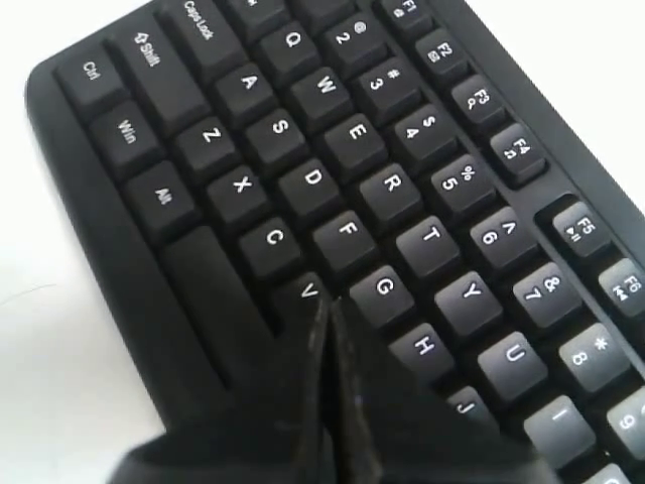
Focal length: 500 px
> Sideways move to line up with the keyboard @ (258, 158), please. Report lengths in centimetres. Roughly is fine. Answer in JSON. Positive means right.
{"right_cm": -2}
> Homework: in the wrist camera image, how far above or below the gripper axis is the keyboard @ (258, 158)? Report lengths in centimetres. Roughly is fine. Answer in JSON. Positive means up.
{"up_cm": 4}
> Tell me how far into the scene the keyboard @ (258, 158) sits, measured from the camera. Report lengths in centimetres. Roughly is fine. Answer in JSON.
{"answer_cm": 15}
